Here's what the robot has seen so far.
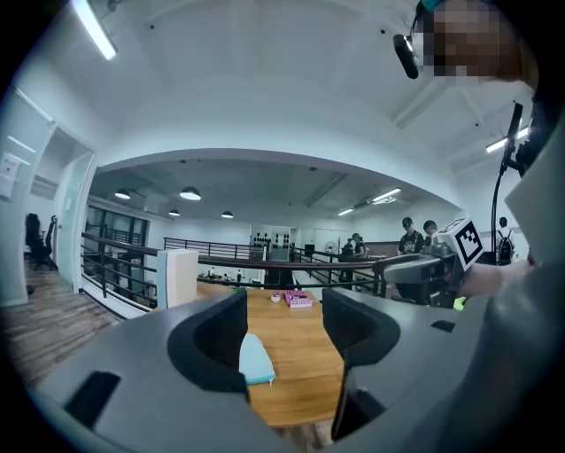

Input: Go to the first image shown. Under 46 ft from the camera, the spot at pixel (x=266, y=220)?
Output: yes
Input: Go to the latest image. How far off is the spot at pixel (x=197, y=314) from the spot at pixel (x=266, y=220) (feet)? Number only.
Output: 20.1
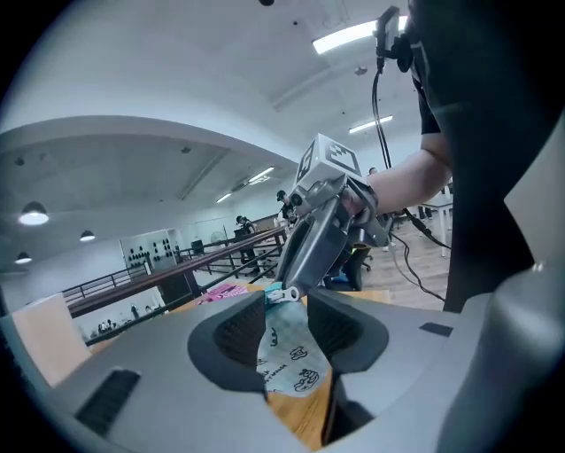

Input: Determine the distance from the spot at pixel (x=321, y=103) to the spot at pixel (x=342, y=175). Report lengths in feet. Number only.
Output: 11.5
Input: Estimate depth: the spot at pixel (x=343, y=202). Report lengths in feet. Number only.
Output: 0.4
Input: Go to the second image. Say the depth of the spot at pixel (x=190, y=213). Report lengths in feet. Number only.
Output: 16.2
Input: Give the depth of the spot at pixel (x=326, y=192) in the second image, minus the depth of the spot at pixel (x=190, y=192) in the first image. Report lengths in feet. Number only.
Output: -8.2
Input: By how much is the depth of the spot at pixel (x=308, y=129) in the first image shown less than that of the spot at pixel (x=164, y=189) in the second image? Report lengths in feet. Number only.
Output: 7.1
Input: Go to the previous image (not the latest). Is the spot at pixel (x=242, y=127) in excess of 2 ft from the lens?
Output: yes
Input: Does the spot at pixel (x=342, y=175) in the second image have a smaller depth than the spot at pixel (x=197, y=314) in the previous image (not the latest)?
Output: no
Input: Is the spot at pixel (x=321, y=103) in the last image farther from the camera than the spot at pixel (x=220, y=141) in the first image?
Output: yes
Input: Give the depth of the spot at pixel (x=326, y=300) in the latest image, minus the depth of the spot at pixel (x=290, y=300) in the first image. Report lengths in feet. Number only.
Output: -2.5
